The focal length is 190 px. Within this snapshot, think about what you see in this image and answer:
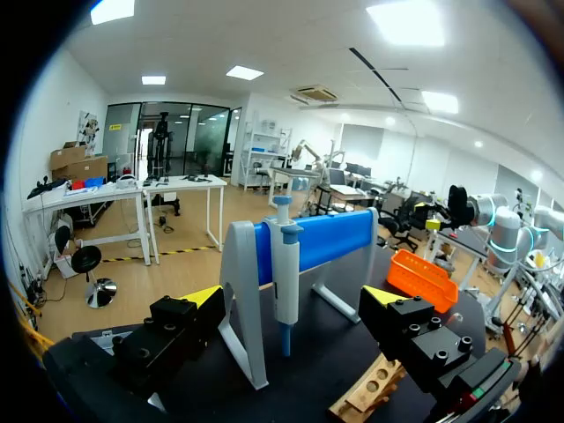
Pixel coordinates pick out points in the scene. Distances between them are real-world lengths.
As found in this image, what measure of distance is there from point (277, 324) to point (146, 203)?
3.025 m

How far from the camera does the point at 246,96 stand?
4040 millimetres

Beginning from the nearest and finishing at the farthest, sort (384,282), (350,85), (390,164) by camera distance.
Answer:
(384,282) < (350,85) < (390,164)

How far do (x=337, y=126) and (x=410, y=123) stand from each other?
2921mm

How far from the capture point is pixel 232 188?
172.45 inches

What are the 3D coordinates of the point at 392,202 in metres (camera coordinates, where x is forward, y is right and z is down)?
(3.545, 2.138, -0.392)

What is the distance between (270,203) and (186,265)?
2285 millimetres

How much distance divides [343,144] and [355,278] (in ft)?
20.357

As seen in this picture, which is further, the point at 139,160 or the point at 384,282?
the point at 139,160

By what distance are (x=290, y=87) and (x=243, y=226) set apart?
4.324 m

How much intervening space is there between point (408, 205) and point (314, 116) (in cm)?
425.5

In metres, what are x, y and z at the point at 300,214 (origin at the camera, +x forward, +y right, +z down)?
(3.229, 0.164, -0.106)

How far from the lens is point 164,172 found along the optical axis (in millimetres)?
2339

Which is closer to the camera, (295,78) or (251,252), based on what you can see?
(251,252)

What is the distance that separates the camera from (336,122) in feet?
18.562

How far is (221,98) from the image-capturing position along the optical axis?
436.4 cm

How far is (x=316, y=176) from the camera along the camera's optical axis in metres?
3.208

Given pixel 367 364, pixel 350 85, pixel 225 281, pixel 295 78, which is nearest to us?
pixel 225 281

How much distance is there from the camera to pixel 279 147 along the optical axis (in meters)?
4.767

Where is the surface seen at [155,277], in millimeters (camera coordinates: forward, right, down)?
(1277, -1197, 497)

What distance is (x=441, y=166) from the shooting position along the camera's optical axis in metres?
3.557

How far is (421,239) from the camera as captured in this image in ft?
10.541

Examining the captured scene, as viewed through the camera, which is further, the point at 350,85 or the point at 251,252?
the point at 350,85
